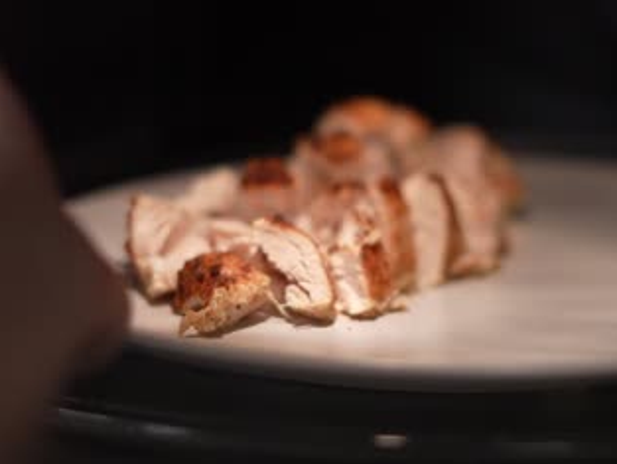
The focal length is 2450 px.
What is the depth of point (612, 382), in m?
0.663
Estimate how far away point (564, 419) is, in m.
0.631
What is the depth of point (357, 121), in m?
0.902
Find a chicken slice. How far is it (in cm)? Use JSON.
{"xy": [468, 196], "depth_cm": 81.5}
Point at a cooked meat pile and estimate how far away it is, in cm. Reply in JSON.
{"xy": [328, 224], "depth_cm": 77.6}
